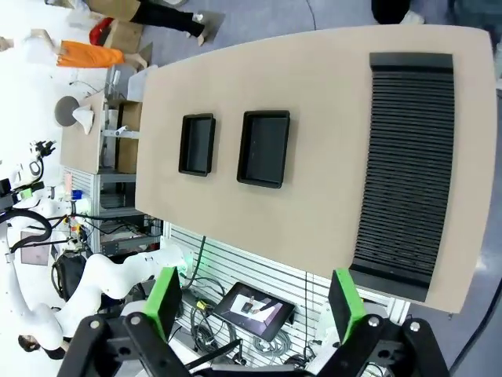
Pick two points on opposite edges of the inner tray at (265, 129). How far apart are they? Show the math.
Real size: about 19.0 cm
Edges: (259, 185), (267, 110)
Apparent size = sqrt((267 - 259)^2 + (185 - 110)^2) = 75 px
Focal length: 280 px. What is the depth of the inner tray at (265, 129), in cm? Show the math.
Distance from the camera = focal length * real size / apparent size = 280 * 19.0 / 75 = 70.9 cm
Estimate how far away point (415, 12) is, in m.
1.088
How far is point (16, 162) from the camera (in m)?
2.433
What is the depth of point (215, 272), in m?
1.062
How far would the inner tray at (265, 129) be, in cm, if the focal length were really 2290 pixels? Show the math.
Distance from the camera = focal length * real size / apparent size = 2290 * 19.0 / 75 = 580.1 cm
